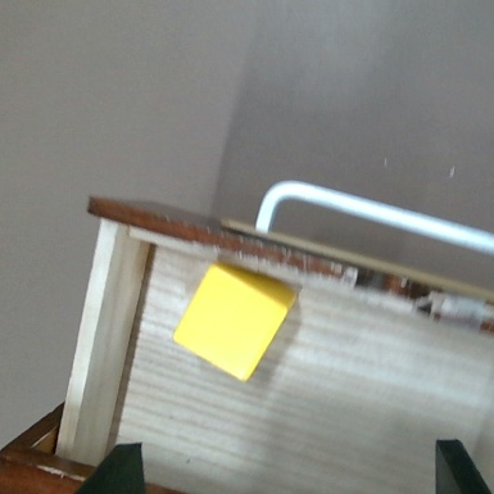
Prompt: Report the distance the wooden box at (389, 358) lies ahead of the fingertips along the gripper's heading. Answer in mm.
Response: About 152 mm.

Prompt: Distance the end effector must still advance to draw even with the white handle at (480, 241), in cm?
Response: 12.0 cm along the approach axis.

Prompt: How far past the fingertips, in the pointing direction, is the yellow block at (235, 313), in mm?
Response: Around 109 mm forward.

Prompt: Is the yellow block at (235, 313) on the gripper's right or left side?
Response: I'm going with left.

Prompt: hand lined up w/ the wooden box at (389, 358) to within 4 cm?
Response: no

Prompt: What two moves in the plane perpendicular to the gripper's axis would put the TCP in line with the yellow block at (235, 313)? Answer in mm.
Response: It's 35 mm to the left and 24 mm up.

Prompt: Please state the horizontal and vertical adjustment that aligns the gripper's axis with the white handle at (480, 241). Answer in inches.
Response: To line the gripper up with the white handle at (480, 241) in its own frame, it should move 3.9 in to the right and 2.4 in up.

